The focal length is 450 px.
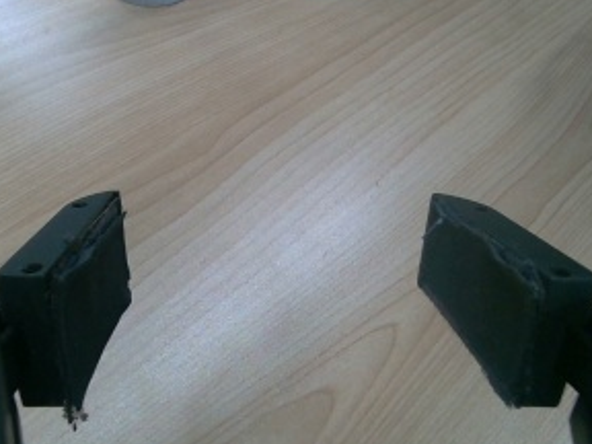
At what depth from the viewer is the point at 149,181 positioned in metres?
0.210

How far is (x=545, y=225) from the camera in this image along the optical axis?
0.229 metres

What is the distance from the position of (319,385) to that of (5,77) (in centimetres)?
23.4

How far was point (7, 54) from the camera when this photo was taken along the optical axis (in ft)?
0.796

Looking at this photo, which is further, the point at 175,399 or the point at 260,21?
the point at 260,21

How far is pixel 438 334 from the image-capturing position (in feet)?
0.625

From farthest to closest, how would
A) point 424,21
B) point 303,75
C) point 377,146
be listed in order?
point 424,21 > point 303,75 > point 377,146

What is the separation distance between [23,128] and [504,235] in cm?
22.6

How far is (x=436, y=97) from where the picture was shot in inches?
10.56

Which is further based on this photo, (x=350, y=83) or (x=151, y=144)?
(x=350, y=83)

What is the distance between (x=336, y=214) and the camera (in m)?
0.215

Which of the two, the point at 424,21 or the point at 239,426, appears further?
the point at 424,21

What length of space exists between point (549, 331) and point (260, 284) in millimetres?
124

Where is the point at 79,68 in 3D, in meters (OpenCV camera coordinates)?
(-0.125, -0.089, 0.244)

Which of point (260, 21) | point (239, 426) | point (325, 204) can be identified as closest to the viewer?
point (239, 426)

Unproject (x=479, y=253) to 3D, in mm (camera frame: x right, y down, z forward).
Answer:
(37, 6, 94)

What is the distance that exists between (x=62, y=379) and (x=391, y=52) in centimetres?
27.0

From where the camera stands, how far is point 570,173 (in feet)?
0.819

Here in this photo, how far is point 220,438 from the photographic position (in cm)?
15.7

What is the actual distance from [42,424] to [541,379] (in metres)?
0.156

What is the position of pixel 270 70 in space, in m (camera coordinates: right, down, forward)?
(-0.016, -0.089, 0.263)

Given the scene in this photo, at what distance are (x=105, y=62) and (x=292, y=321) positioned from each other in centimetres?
18.6

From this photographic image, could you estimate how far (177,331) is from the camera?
0.572 ft
